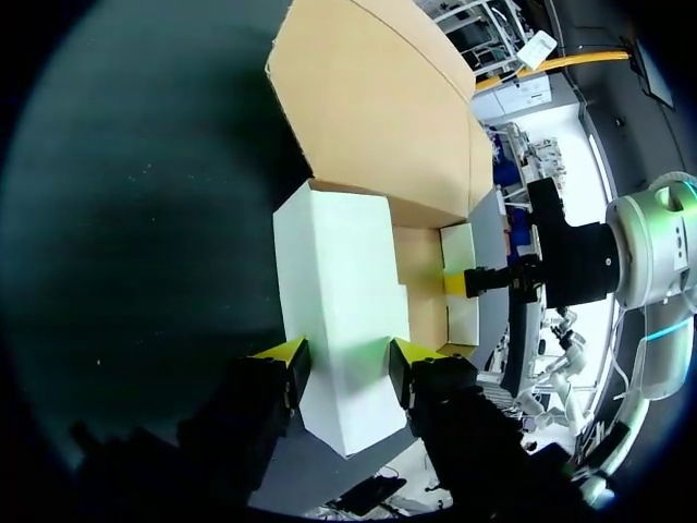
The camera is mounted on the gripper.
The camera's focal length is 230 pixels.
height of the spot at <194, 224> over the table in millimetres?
0mm.
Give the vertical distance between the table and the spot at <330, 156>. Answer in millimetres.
48mm.
